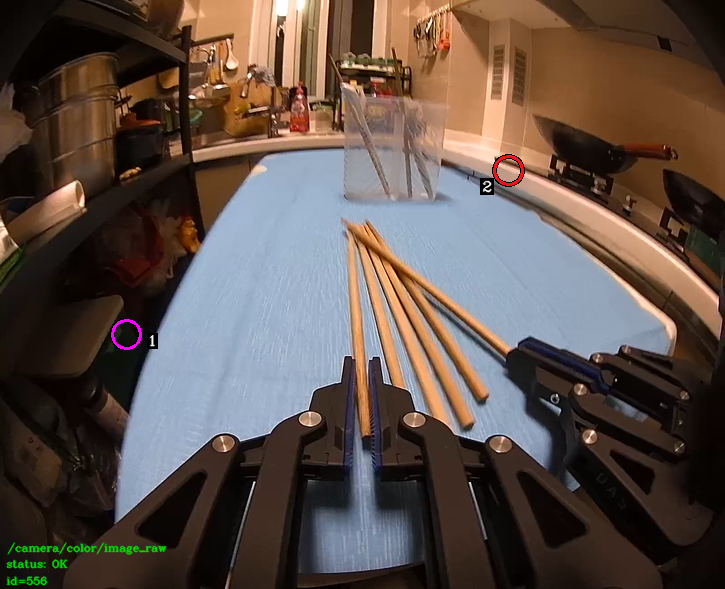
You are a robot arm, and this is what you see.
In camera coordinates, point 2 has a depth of 51 cm.
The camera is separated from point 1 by 42 cm.
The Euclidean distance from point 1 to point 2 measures 90 cm.
